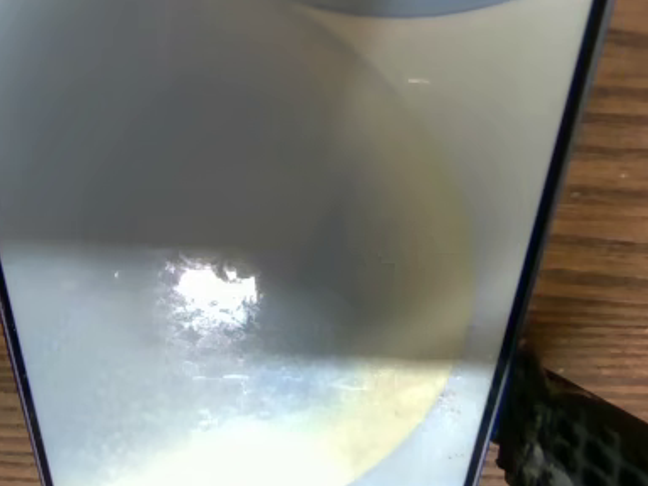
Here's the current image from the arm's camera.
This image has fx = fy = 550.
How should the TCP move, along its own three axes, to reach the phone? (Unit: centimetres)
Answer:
0.3 centimeters right; 5.6 centimeters up; 0.2 centimeters back
